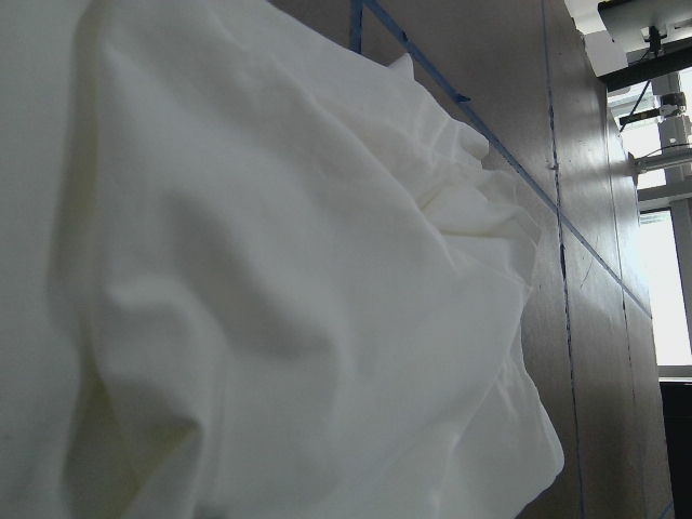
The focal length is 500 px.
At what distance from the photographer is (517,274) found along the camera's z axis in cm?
28.1

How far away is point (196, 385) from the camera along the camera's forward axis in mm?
133

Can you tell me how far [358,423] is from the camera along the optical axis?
17.4cm

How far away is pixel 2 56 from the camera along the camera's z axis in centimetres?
11.6

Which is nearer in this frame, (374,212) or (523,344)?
(374,212)

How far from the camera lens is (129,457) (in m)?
0.128

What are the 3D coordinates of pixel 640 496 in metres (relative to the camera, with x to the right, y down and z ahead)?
(0.449, 0.358, 0.764)

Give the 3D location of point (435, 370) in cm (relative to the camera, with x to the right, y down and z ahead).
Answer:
(3.7, 4.5, 21.0)

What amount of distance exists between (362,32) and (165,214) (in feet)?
0.595

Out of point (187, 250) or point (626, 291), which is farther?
point (626, 291)

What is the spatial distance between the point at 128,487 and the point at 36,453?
0.079 ft

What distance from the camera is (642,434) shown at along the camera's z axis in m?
0.854

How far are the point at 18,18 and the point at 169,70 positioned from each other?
1.41 inches

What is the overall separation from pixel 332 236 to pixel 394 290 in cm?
3.7

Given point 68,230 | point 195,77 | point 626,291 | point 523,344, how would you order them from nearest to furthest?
point 68,230
point 195,77
point 523,344
point 626,291

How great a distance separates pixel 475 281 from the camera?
0.241 m

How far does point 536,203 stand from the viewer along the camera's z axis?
0.499m

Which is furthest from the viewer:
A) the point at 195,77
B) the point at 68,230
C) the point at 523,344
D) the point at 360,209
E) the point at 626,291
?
the point at 626,291

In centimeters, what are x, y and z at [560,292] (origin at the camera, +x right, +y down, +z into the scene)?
(22.5, 3.2, 52.8)

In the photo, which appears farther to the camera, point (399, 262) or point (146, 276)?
point (399, 262)

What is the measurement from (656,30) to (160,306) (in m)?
1.267

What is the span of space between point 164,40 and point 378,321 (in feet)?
0.384

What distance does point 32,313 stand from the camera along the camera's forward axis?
0.118 m
